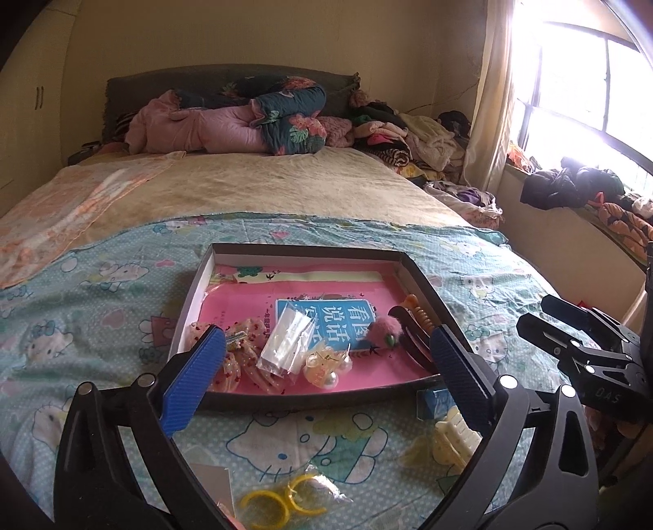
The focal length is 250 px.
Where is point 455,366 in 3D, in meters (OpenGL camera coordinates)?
(0.051, -0.042, -0.083)

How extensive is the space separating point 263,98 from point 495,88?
5.464 ft

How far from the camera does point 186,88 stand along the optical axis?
4.455ft

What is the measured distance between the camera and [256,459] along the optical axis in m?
0.148

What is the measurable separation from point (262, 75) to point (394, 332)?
1.618m

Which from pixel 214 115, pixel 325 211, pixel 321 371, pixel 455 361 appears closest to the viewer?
pixel 455 361

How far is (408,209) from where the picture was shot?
2.389ft

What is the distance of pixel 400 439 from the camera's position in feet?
0.587

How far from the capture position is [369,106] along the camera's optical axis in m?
1.744

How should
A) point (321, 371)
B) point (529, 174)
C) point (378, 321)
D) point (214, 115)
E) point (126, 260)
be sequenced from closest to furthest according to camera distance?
1. point (321, 371)
2. point (378, 321)
3. point (126, 260)
4. point (214, 115)
5. point (529, 174)

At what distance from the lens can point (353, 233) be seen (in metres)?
0.512

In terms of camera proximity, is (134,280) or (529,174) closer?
(134,280)

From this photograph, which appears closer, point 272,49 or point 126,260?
point 126,260

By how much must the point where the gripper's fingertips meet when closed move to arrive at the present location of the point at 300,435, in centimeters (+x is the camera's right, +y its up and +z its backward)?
(-2.1, -11.3, -4.3)

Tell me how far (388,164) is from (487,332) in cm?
148.6

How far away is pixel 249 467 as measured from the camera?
141mm

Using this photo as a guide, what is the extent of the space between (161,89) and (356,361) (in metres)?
2.176

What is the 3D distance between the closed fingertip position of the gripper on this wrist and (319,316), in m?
0.170

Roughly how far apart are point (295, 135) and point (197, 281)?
1.034m

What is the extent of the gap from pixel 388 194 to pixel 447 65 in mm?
2230

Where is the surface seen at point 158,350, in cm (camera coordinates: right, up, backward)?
(-17.7, -9.6, -21.1)

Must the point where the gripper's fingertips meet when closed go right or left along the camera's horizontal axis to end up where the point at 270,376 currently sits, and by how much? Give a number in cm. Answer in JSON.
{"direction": "left", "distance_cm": 5.0}

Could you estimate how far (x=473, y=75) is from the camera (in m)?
1.448

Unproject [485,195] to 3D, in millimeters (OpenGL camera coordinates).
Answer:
(1078, 437, -1414)

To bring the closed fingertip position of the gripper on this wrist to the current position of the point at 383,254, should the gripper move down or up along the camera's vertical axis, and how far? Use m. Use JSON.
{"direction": "up", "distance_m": 0.043}

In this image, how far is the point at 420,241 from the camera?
1.729 ft

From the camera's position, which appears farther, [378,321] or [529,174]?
[529,174]
